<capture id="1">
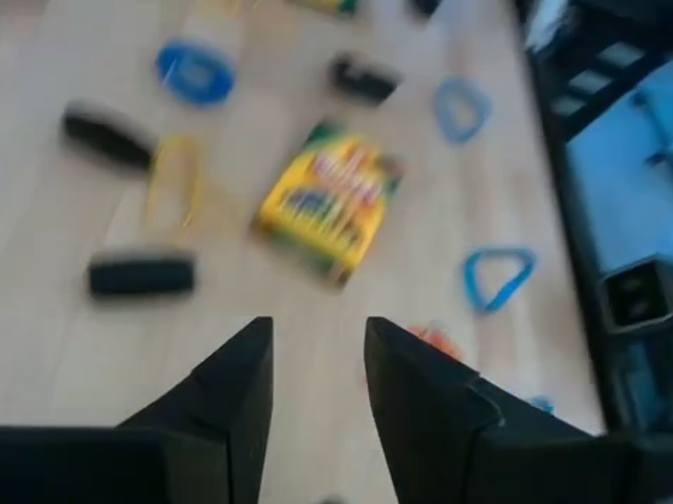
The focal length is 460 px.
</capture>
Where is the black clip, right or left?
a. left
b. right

a

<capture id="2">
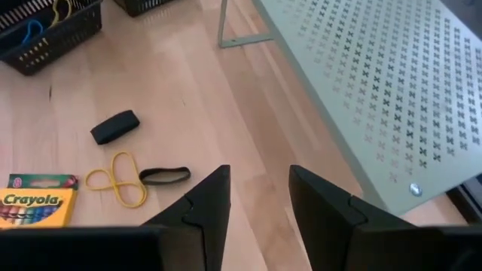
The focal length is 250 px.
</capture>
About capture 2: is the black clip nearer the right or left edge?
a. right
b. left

b

